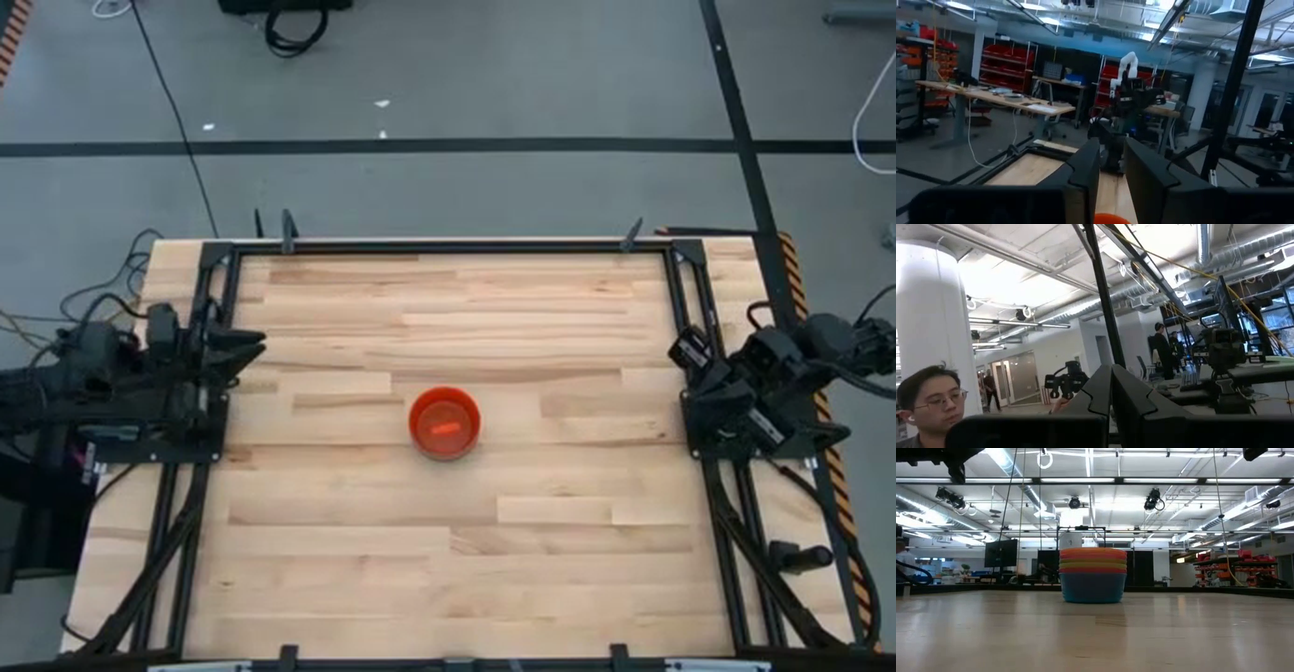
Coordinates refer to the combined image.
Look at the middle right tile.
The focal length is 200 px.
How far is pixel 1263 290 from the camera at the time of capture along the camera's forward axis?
4687 millimetres

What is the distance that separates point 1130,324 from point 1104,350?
981mm

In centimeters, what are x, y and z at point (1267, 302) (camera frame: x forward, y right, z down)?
(134.2, 116.9, -23.0)

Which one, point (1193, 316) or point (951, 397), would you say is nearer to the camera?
point (951, 397)

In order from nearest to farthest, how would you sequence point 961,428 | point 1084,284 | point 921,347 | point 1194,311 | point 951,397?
point 961,428, point 951,397, point 921,347, point 1084,284, point 1194,311

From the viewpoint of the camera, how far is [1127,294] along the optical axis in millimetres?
4537

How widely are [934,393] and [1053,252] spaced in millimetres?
2902

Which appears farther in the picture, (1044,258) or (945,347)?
(1044,258)

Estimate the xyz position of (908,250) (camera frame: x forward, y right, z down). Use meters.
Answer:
(2.120, -1.967, -0.917)

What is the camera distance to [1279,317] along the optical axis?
183.95 inches

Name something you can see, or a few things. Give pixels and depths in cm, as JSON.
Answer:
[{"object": "person", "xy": [931, 404], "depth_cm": 53.7}]

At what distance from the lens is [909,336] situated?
79.36 inches

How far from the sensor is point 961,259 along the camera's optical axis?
2656mm

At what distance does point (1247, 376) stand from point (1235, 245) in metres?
3.600

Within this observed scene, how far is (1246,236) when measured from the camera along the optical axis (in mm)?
3499

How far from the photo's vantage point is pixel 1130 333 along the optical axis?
16.823 feet

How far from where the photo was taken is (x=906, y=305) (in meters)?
2.048

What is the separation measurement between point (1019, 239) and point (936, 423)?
265.2 cm
